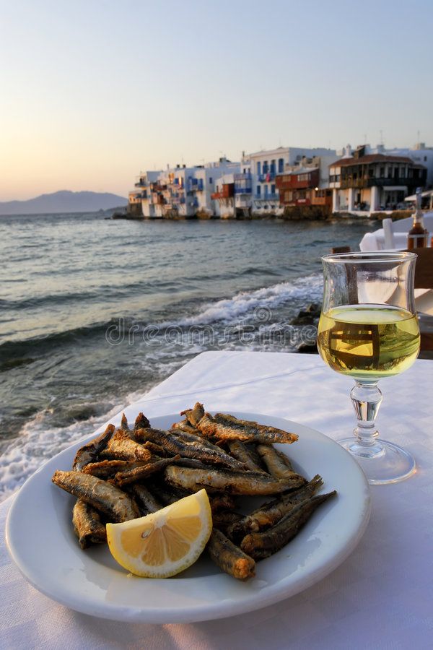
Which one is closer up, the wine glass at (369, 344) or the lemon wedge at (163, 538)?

lemon wedge

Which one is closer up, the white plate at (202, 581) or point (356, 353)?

white plate at (202, 581)

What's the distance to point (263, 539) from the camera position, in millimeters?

372

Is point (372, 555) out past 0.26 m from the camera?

yes

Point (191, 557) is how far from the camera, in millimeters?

371

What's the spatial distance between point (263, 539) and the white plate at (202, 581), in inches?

1.7

